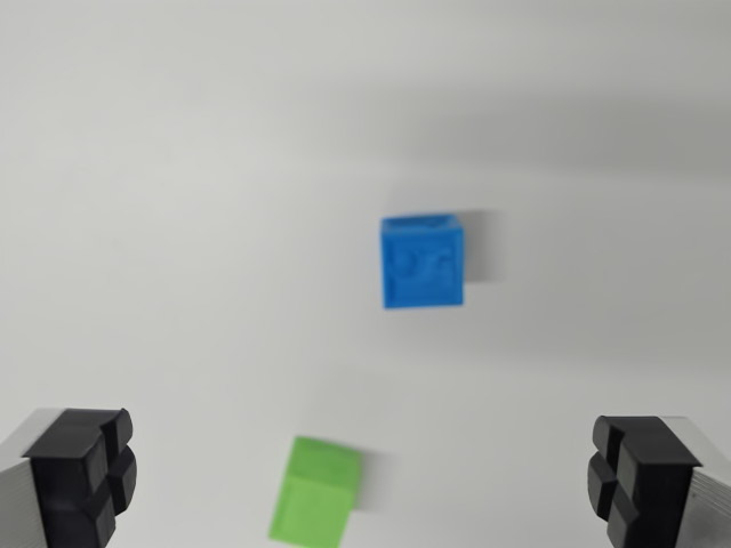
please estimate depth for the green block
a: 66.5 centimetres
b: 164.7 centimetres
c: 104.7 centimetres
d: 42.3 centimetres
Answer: d
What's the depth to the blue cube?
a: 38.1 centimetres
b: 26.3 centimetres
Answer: a
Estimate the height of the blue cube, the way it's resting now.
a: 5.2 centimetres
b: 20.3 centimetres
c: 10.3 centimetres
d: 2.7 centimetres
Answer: a
